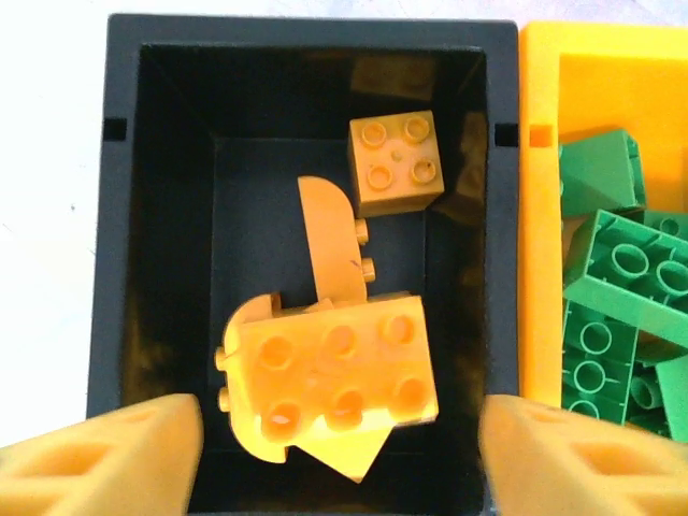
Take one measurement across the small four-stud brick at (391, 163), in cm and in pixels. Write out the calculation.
Actual size: about 3.3 cm
Edge pixels: (352, 169), (439, 158)
Size in the image = sqrt((439 - 352)^2 + (169 - 158)^2) = 88 px
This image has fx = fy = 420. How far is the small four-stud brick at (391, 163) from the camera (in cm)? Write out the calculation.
Depth = focal length * actual size / size in the image = 420 * 3.3 / 88 = 15.8 cm
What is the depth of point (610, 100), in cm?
14.7
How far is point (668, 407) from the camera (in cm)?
16.1
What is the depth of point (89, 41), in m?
0.201
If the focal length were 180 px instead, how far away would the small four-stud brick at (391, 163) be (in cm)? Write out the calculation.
Depth = focal length * actual size / size in the image = 180 * 3.3 / 88 = 6.8 cm
